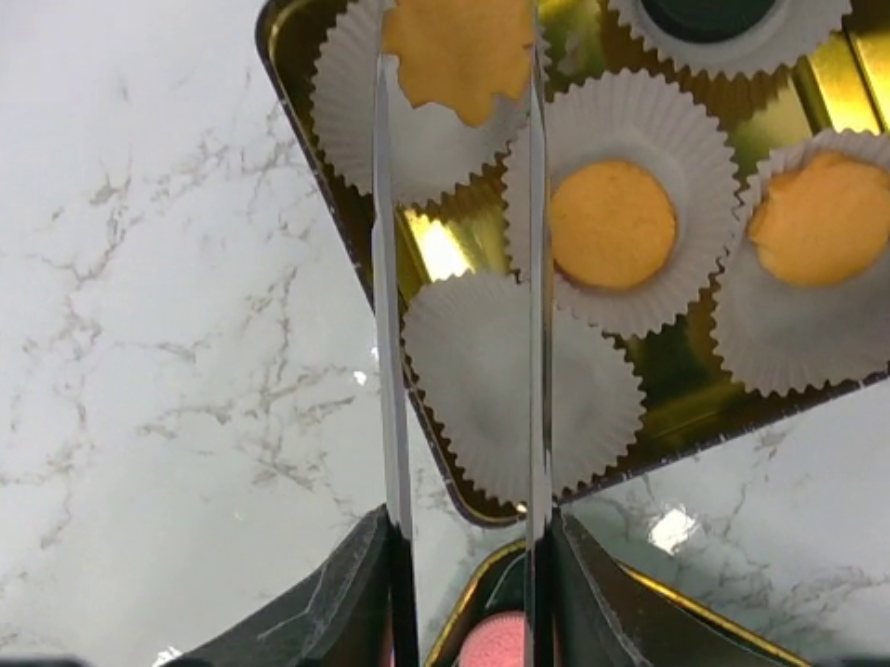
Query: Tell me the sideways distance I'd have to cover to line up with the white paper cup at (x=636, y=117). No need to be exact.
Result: 5 centimetres to the right
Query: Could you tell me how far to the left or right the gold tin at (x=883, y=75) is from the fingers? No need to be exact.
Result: 12 centimetres to the right
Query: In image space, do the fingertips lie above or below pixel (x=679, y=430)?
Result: below
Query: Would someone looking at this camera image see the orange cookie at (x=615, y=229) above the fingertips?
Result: yep
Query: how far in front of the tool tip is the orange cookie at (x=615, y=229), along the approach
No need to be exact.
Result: 13 centimetres
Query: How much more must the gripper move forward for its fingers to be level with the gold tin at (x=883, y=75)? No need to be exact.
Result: 14 centimetres
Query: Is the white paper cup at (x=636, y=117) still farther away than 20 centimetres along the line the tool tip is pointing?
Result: nope
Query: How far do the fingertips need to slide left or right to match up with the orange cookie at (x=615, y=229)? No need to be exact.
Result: 5 centimetres to the right
